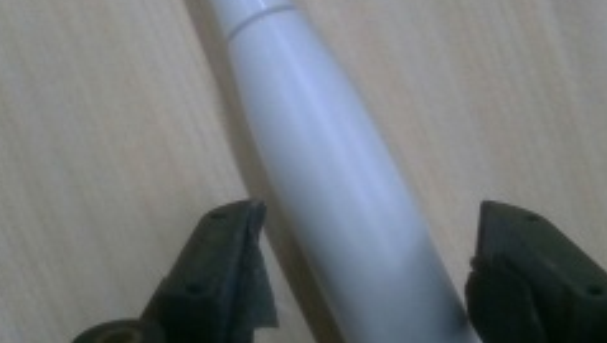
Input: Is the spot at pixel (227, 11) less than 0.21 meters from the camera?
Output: yes
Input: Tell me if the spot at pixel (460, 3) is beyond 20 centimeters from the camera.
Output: no
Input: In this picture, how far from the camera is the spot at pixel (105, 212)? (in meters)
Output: 0.123 meters, roughly.
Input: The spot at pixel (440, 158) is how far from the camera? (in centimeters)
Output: 13.9 centimeters from the camera.
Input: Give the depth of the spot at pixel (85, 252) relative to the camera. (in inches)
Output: I'd estimate 4.8 inches.
